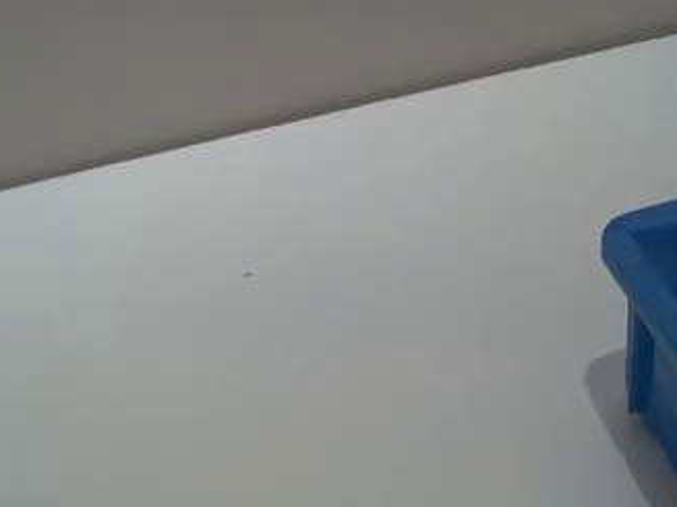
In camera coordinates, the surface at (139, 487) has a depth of 0.287m.
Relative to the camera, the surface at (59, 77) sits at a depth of 0.454m.
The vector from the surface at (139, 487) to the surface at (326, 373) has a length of 0.079m.
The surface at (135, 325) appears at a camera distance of 0.353m.
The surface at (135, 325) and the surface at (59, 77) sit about 0.174m from each other.
